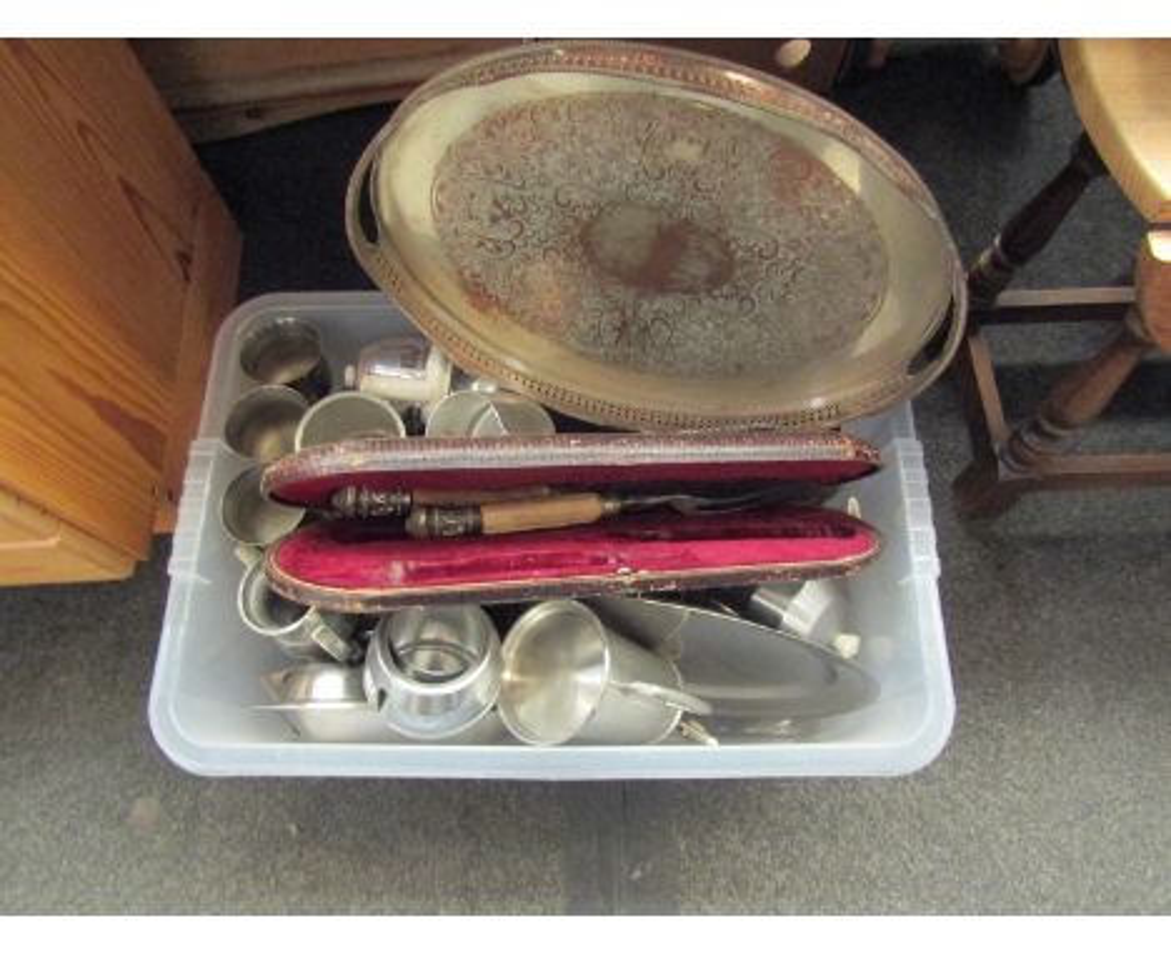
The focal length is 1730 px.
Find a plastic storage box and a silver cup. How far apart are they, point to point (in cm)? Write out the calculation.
Plastic storage box: pixel (271, 744), depth ≈ 118.3 cm
Silver cup: pixel (586, 681), depth ≈ 120.5 cm
Gap across the image ≈ 21.9 cm
Depth gap = 120.5 − 118.3 = 2.2 cm
Straight-line distance = √(gap across the image² + depth gap²) = √(21.9² + 2.2²) = 22.0 cm
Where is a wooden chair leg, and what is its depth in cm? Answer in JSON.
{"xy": [1034, 223], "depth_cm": 134.1}
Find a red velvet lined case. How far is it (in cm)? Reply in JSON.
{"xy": [564, 551], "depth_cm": 107.6}
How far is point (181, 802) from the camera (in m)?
1.39
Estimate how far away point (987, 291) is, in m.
1.43
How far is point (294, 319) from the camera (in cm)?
132.8
